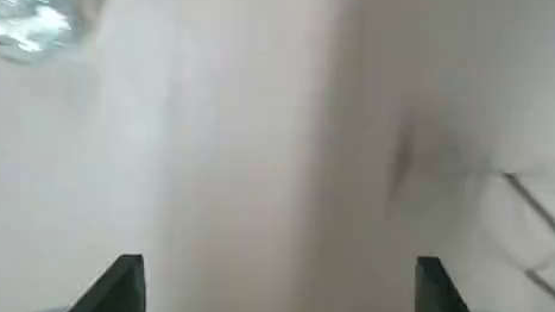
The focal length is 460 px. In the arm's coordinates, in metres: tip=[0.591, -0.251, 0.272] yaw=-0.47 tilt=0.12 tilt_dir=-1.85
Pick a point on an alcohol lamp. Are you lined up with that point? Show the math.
Alcohol lamp: at (26, 17)
Where the gripper would land: (296, 93)
Error right in the image: about -0.237 m
Error up in the image: about 0.070 m
Image right, in the arm's axes = (cos(yaw), sin(yaw)) = (cos(-0.47), sin(-0.47)) = (0.892, -0.453)
Image up, in the arm's axes = (-sin(yaw), cos(yaw)) = (0.453, 0.892)
Move = error right * image right + error up * image up = -0.237 * (0.892, -0.453) + 0.070 * (0.453, 0.892) = (-0.180, 0.170) m
Goal = tip + move = (0.591, -0.251) + (-0.180, 0.170) = (0.411, -0.081) m
Distance to move = sqrt((-0.180)^2 + 0.170^2) = 0.248 m
Lined up (within 0.02 m)? 0.248 >= 0.02, so no
